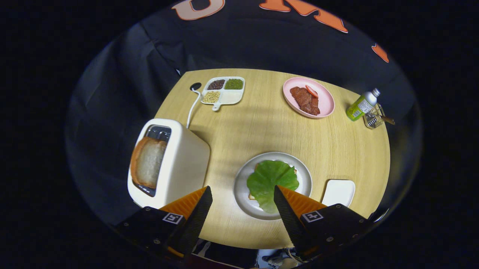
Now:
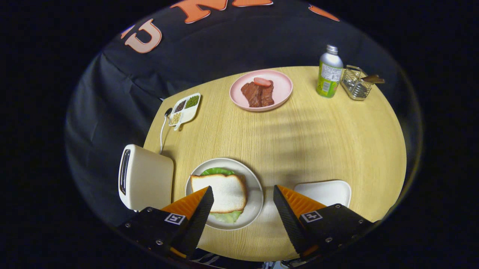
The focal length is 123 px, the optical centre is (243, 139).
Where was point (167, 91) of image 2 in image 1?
[186, 64]
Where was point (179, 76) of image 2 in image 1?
[211, 52]
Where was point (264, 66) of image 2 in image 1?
[304, 73]
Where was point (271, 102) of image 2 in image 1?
[318, 112]
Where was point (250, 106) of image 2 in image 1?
[302, 110]
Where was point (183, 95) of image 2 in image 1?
[217, 74]
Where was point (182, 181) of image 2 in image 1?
[220, 168]
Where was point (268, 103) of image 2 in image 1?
[316, 112]
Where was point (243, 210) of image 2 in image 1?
hidden
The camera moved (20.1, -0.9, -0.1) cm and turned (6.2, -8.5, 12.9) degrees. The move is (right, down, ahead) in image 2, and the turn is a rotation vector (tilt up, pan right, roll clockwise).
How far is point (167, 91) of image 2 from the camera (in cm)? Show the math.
Match in image 1: (186, 64)
Lens distortion: too large to triangulate
Depth by eye ~ 80.3 cm
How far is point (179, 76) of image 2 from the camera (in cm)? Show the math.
Match in image 1: (211, 52)
Lens distortion: too large to triangulate
Depth by eye ~ 63.1 cm
